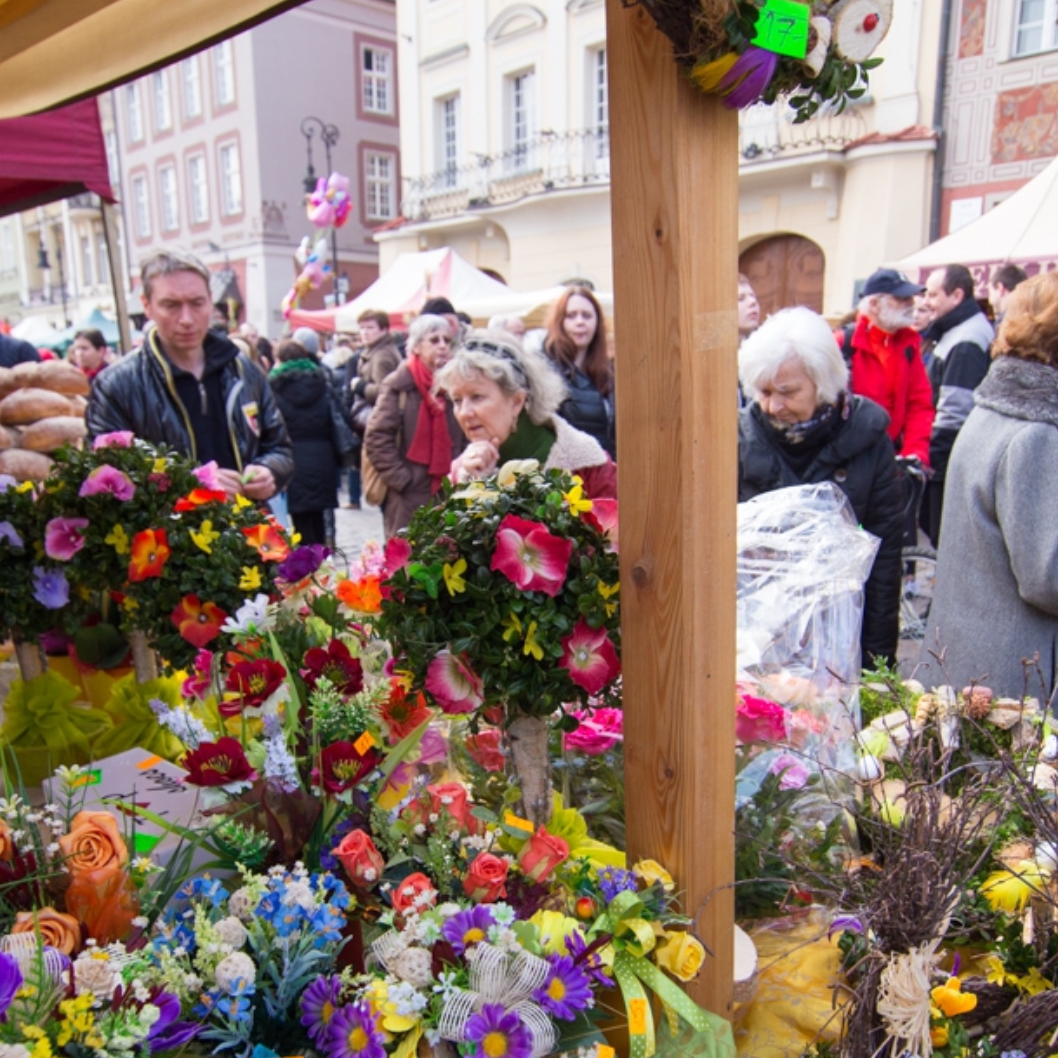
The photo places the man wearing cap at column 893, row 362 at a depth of 4.3 meters.
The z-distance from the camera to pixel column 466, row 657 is 1.5 meters.
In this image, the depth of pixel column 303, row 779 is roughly 1.4 meters.
